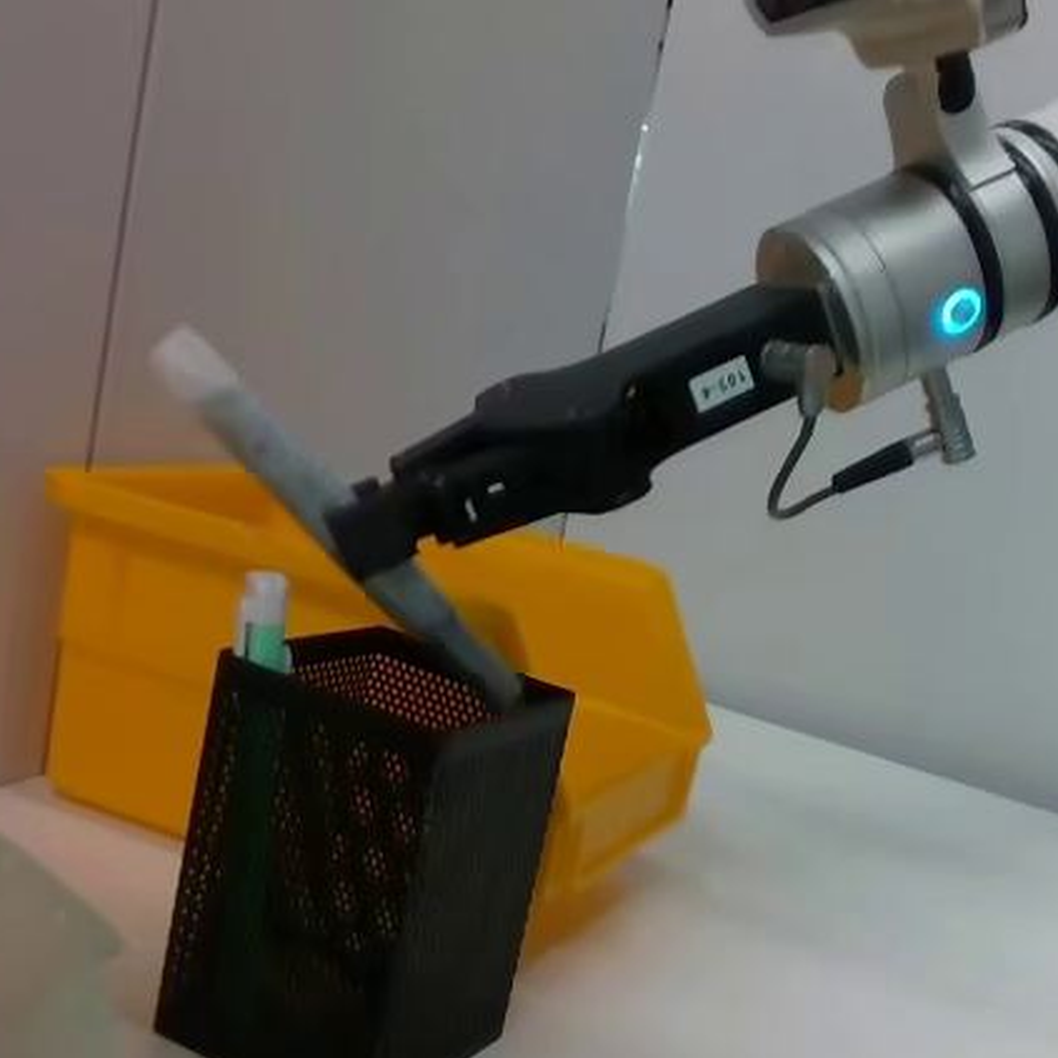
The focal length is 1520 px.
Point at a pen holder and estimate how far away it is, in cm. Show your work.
Location: (366, 831)
Opposite edges: (189, 841), (525, 910)
Apparent span = √((525 − 189)² + (910 − 841)²) = 343 px
Real span ≈ 9.5 cm
Distance = focal length × real span ÷ apparent span = 1520 × 9.5 ÷ 343 = 42.1 cm
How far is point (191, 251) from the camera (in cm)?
57.8
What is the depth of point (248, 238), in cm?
60.6
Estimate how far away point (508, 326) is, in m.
0.817
